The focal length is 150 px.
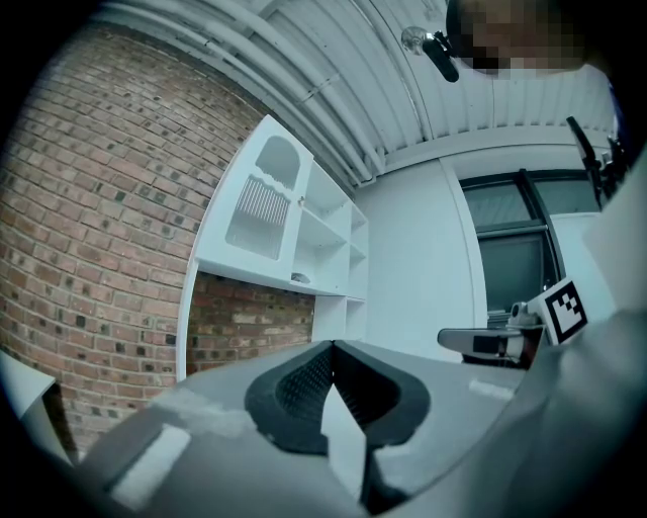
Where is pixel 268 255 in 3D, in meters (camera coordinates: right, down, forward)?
(-0.185, -0.019, 0.459)

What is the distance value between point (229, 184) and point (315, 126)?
111.7 centimetres

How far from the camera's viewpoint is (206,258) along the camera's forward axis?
1.009ft

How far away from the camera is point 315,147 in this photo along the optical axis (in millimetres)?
1241

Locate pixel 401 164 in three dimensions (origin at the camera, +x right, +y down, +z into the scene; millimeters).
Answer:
(784, -1028, 1355)

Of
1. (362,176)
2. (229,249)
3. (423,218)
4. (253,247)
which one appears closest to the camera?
(229,249)

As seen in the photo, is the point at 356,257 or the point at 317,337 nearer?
the point at 317,337

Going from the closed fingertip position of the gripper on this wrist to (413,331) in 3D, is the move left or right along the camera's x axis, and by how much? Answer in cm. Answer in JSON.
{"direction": "right", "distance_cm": 64.0}

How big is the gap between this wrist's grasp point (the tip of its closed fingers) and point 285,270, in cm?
41.4

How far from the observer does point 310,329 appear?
0.983 meters

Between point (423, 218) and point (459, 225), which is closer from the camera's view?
point (459, 225)

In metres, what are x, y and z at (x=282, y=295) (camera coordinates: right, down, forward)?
(-0.256, 0.196, 0.838)

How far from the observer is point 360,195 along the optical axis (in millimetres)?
1676

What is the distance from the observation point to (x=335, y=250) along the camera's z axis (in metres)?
0.923

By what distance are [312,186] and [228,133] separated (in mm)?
589

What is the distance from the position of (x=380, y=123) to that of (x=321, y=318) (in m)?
1.814

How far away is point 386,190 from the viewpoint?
1.480 metres

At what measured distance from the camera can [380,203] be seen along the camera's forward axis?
58.39 inches

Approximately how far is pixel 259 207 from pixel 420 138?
72.19 inches

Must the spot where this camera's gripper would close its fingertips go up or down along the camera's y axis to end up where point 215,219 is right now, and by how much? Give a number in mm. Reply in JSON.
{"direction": "up", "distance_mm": 162}

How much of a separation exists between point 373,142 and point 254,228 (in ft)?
5.556

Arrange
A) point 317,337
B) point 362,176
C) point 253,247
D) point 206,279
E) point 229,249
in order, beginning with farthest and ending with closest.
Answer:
1. point 362,176
2. point 317,337
3. point 206,279
4. point 253,247
5. point 229,249

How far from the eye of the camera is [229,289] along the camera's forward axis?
2.006 ft

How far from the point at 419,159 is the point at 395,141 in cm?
32.8

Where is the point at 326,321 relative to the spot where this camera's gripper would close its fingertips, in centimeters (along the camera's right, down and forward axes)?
(-1.6, 29.1, 73.5)

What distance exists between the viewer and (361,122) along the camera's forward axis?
118.7 cm

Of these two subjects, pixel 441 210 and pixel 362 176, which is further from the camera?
pixel 362 176
